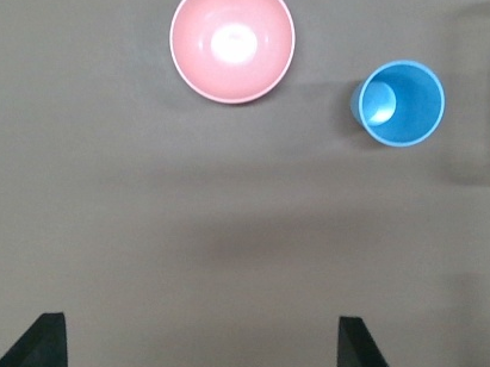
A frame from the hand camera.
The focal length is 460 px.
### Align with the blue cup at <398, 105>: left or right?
right

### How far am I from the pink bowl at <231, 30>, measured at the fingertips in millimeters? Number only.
425

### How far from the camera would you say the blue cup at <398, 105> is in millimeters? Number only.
543

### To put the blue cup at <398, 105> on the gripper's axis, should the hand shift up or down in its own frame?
up

